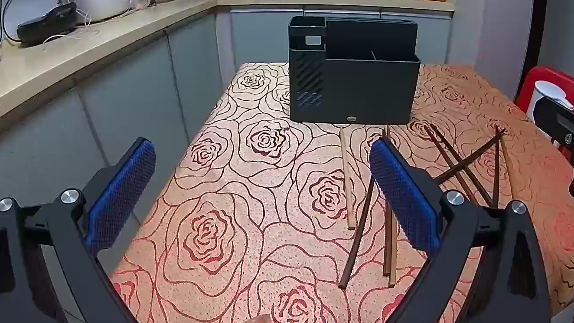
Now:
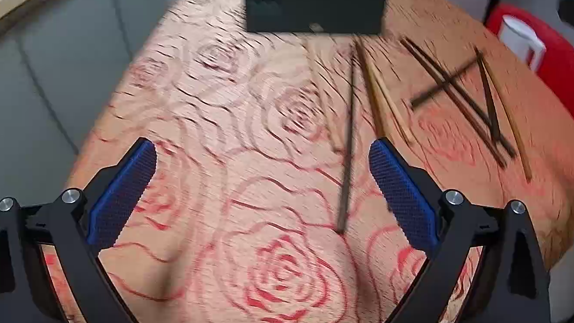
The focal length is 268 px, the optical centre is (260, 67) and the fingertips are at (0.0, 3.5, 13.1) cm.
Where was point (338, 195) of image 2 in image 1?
[346, 261]
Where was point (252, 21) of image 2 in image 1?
[296, 113]
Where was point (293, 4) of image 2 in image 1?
[332, 98]
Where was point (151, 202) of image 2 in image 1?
[203, 254]
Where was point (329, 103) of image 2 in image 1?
[352, 189]
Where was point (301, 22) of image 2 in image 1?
[339, 116]
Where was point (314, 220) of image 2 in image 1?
[324, 277]
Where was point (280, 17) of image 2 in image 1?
[321, 109]
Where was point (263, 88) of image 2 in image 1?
[299, 173]
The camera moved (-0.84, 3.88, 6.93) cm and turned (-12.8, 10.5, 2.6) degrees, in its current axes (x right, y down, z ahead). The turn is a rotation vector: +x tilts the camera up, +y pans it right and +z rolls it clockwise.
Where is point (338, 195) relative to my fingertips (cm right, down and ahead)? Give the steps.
Match in image 1: (346, 261)
Lens distortion: too large to triangulate
Depth by eye ≈ 17.3 cm
Right of the camera ≈ 5.7 cm
Down from the camera ≈ 9.3 cm
From the fingertips = (right, down, depth) − fingertips = (5.7, 9.3, 17.3) − (0.0, 3.5, 13.1) = (5.7, 5.8, 4.2) cm
Between the fingers? no
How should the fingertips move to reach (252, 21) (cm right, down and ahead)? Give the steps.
Match in image 1: (296, 113)
Lens distortion: small
Without the rotation = (296, 113) rotated by (12.8, -10.5, -2.6) degrees = (247, 52)
Disparity in y = 52 − 21 = 31 px
Pixels from centre = 52 − 67 = -15 px
Depth = (focal length × move down − pixels from centre × move ahead) / disparity = (268 × 3.88 − (-15) × 6.93) / 31 = (1039.84 − (-103.95)) / 31 = 1143.79 / 31 = 36.9 cm
Right of the camera = (x − centre x) × depth / focal length = (252 − 260) × 36.9 / 268 = -1.1 cm
Down from the camera = (y − centre y) × depth / focal length = (21 − 67) × 36.9 / 268 = -6.3 cm
From the fingertips = (right, down, depth) − fingertips = (-1.1, -6.3, 36.9) − (0.0, 3.5, 13.1) = (-1.1, -9.8, 23.8) cm
Between the fingers? no
